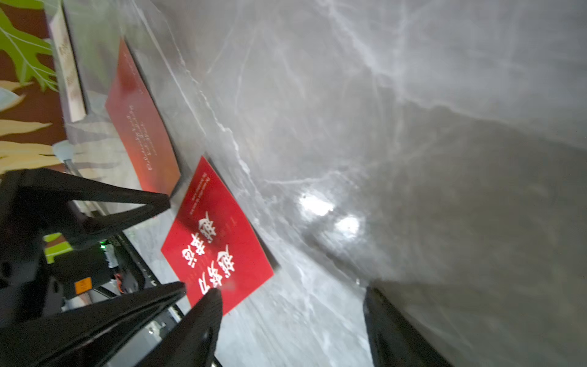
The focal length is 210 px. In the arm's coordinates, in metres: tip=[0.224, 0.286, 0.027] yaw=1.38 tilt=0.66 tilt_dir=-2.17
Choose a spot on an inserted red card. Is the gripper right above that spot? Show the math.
Inserted red card: at (131, 109)
Spot straight below the gripper: (317, 274)
Offset right in the picture: about -0.217 m
Offset up in the picture: about 0.094 m
Picture right, in the arm's axes = (cos(yaw), sin(yaw)) = (cos(1.38), sin(1.38)) = (0.190, 0.982)
Picture up, in the arm's axes = (-sin(yaw), cos(yaw)) = (-0.982, 0.190)
Move = offset right * picture right + offset up * picture up = -0.217 * (0.190, 0.982) + 0.094 * (-0.982, 0.190) = (-0.134, -0.195) m
Target = tip + move = (0.224, 0.286) + (-0.134, -0.195) = (0.090, 0.091) m
Length of the move = sqrt((-0.134)^2 + (-0.195)^2) = 0.237 m
Lined up (within 0.02 m)? 0.237 >= 0.02, so no
